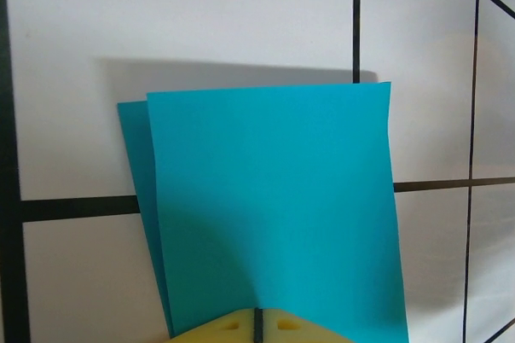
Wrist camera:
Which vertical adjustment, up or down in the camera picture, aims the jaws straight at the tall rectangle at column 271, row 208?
Up, toward the tall rectangle at column 271, row 208.
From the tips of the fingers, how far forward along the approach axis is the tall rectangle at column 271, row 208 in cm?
0.8 centimeters in the pointing direction.
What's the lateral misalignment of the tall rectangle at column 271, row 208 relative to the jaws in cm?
0.3 centimeters right, more or less.
